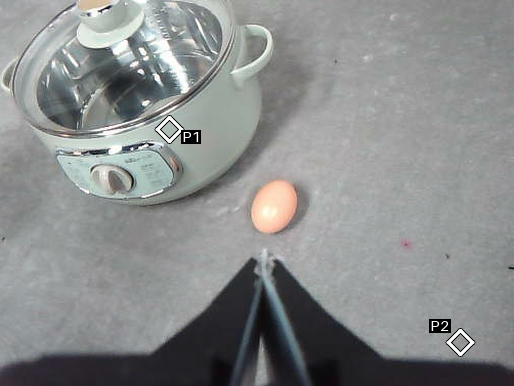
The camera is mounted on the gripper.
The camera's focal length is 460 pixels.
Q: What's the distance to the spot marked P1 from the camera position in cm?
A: about 42.2 cm
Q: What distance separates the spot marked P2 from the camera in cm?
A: about 37.9 cm
